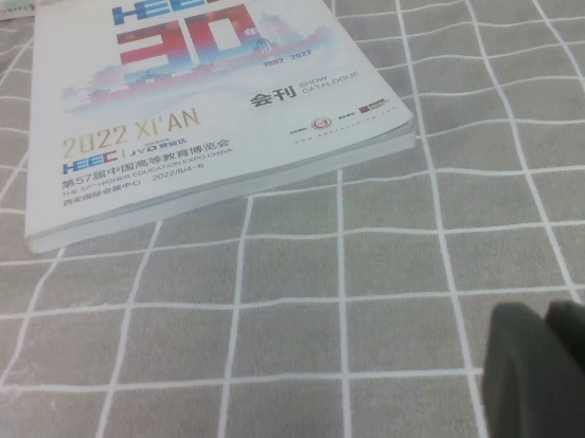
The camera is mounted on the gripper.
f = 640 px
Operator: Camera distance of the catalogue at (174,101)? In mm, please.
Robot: 392 mm.
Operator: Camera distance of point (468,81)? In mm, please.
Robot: 385 mm.
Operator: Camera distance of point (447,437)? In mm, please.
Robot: 227 mm.
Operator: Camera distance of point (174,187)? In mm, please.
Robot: 336 mm.
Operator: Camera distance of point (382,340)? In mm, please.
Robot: 262 mm.
